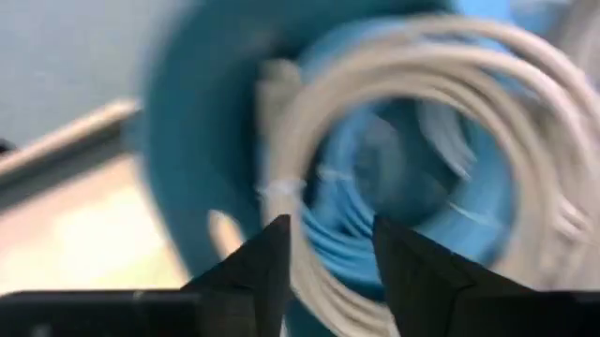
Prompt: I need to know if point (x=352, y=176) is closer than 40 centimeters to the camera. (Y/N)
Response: Y

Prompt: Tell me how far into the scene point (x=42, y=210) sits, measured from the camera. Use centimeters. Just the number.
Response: 20.1

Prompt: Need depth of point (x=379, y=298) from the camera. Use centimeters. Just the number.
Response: 14.3

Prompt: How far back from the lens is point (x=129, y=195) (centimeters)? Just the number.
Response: 20.0

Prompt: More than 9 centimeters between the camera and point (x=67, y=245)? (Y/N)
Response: Y

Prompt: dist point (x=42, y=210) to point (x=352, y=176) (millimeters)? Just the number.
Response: 206

